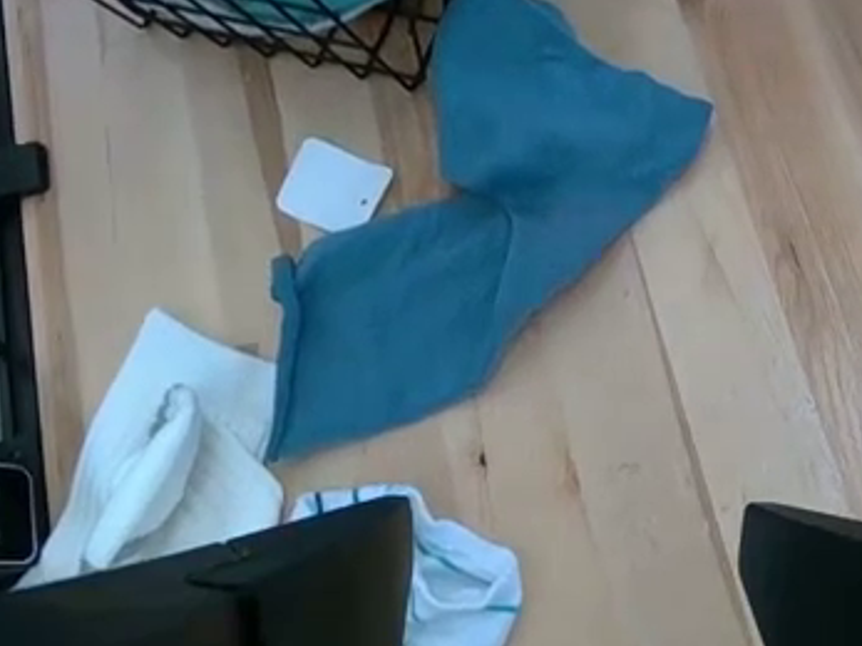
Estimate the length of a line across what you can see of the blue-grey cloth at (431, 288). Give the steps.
True size ≈ 19.0 cm
Edge pixels: (324, 447), (591, 52)
Size in the image = √((591 - 324)² + (447 - 52)²) = 477 px
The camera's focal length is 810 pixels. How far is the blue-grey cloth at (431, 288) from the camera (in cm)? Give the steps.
Distance = focal length × true size / size in the image = 810 × 19.0 / 477 = 32.3 cm
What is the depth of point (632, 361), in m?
0.302
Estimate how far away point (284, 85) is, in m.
0.366
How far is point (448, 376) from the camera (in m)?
0.314
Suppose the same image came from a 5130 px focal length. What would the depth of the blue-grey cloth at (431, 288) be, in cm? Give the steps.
Distance = focal length × true size / size in the image = 5130 × 19.0 / 477 = 204.3 cm
